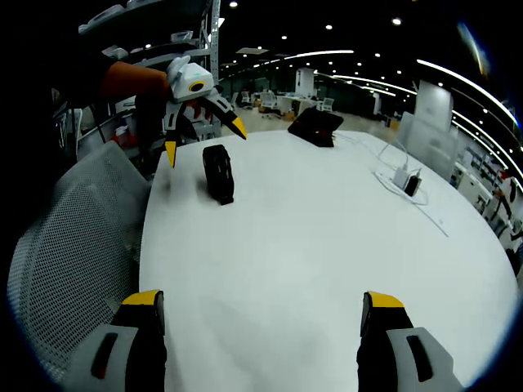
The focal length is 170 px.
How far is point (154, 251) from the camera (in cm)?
20.6
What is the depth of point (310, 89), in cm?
415.0
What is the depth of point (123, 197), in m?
0.27
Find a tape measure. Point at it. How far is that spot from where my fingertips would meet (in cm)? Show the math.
Where the fingertips would meet: pixel (269, 286), depth ≈ 12.5 cm
Tape measure: pixel (218, 172), depth ≈ 30.2 cm
Ahead = object depth - fingertip depth = 30.2 - 12.5 = 17.7 cm
Right of the fingertips ≈ -8.6 cm
Down from the fingertips ≈ -12.4 cm
Total distance = √(ahead² + right² + down²) = √(17.7² + (-8.6)² + (-12.4)²) = 23.3 cm
